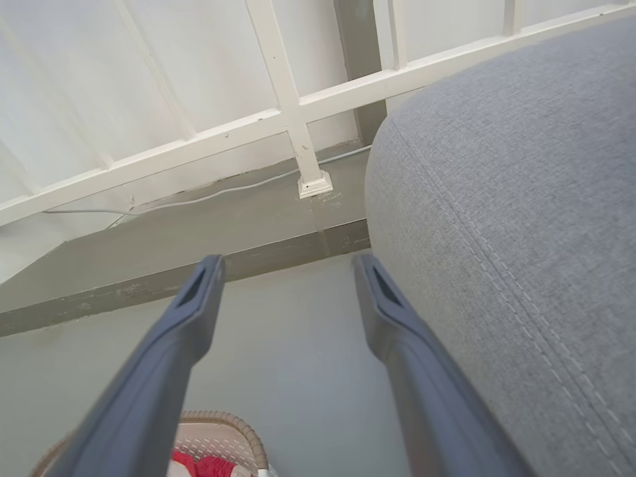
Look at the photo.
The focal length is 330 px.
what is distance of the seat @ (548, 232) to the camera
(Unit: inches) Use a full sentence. The estimated depth of the seat @ (548, 232) from the camera is 6.3in.
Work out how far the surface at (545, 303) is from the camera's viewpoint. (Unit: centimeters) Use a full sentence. The z-distance from the camera to the surface at (545, 303) is 14.4cm.
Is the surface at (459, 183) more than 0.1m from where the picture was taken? yes
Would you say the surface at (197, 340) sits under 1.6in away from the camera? no
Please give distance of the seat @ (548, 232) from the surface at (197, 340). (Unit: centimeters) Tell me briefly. Straight-line distance, the seat @ (548, 232) to the surface at (197, 340): 16.0cm.
